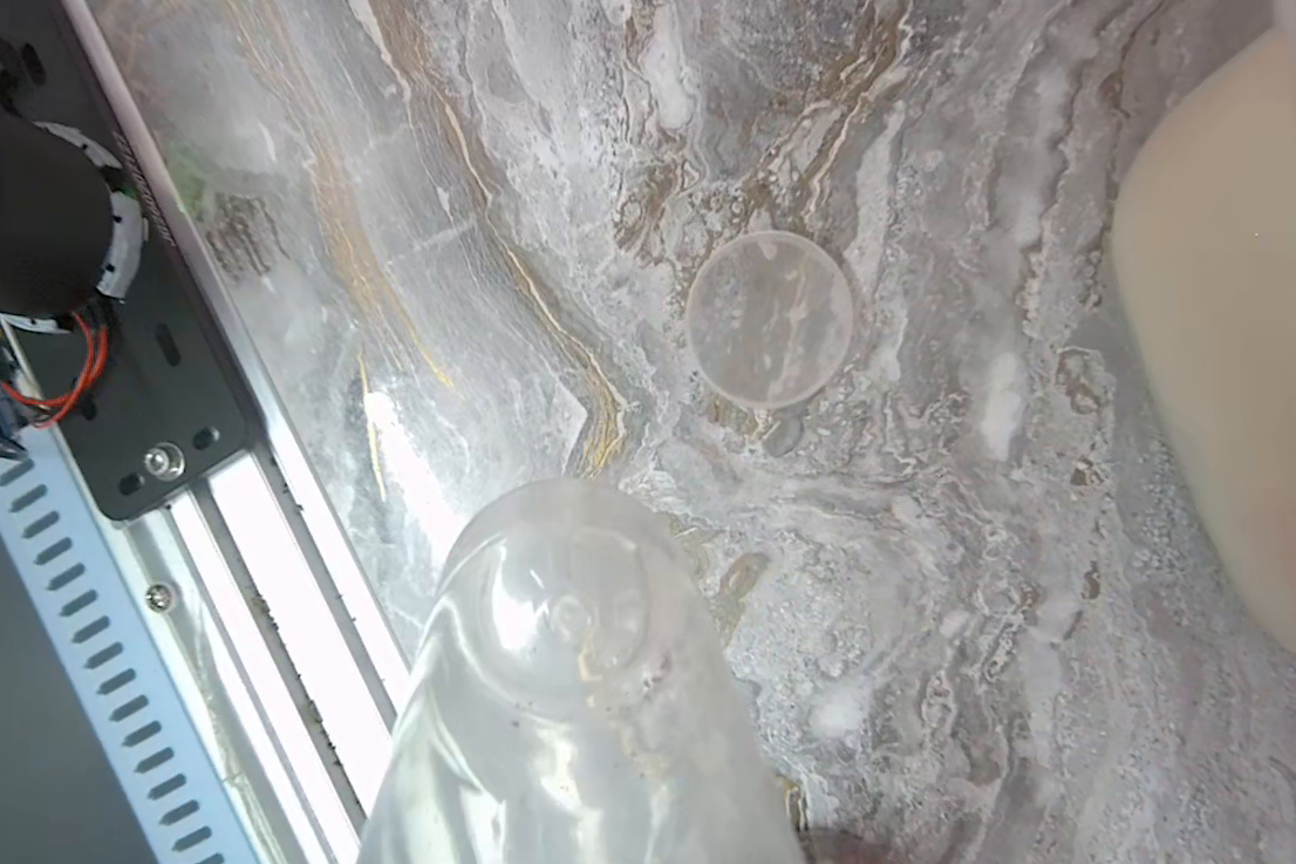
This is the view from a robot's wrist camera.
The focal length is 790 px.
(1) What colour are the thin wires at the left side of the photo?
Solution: Red-orange
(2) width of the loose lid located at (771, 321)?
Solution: About 56 millimetres
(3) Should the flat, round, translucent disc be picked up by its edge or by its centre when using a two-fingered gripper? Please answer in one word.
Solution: Edge
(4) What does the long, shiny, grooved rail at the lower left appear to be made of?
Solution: Metal, possibly aluminium
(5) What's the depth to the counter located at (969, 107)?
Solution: About 259 millimetres
